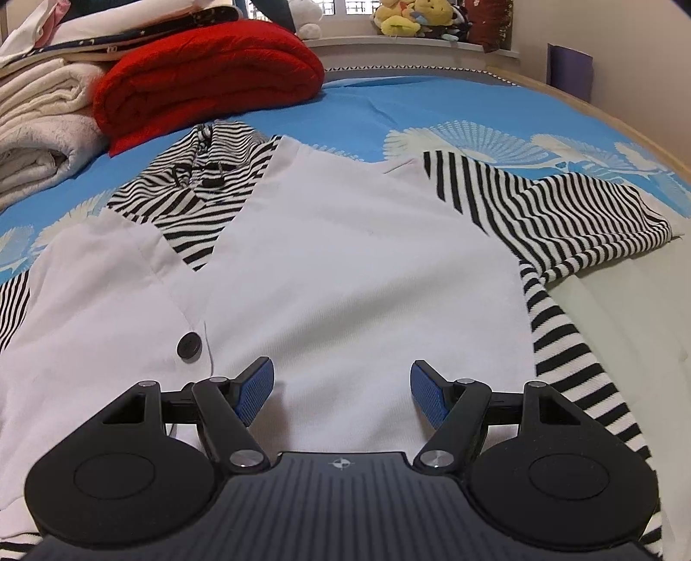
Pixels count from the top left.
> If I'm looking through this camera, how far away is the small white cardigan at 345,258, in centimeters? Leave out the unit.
23.7
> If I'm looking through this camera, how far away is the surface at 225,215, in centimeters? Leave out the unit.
30.7
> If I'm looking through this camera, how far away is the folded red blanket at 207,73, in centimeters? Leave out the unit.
56.0
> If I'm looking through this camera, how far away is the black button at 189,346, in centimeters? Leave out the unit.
19.9
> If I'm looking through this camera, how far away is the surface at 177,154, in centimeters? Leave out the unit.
48.9
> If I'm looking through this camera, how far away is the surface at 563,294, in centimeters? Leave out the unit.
22.9
